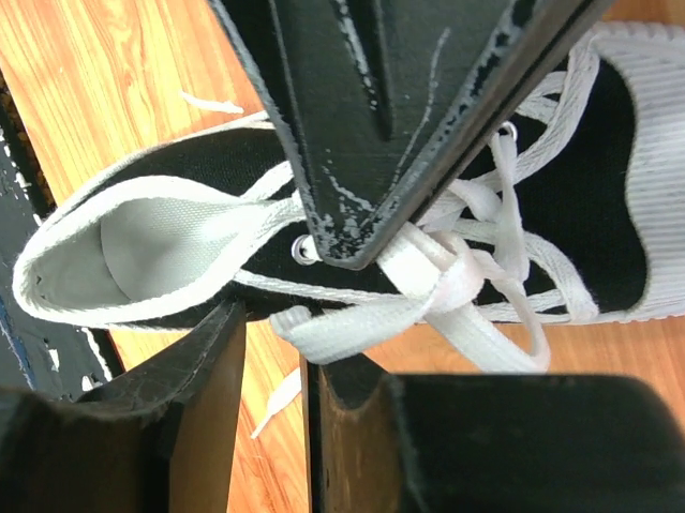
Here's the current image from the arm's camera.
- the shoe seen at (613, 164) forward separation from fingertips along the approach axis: 17 mm
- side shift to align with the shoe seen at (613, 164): 94 mm right
